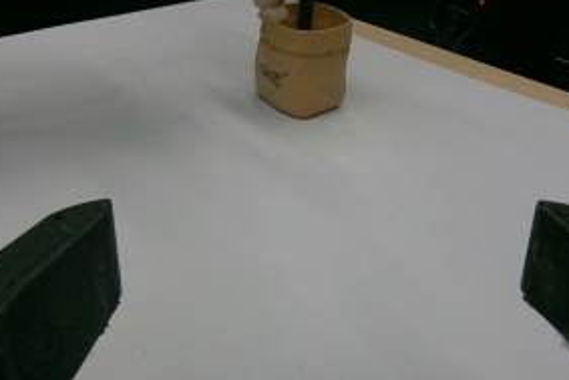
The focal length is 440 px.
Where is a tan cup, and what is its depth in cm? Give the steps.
Position in the image: (302, 55)
Edges: (256, 54), (344, 64)
Size in the image = sqrt((344 - 256)^2 + (64 - 54)^2) = 89 px
Actual size: about 7.5 cm
Distance from the camera = focal length * actual size / size in the image = 440 * 7.5 / 89 = 37.1 cm
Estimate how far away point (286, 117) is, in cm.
37.8
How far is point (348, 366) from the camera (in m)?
0.196
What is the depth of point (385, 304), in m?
0.223
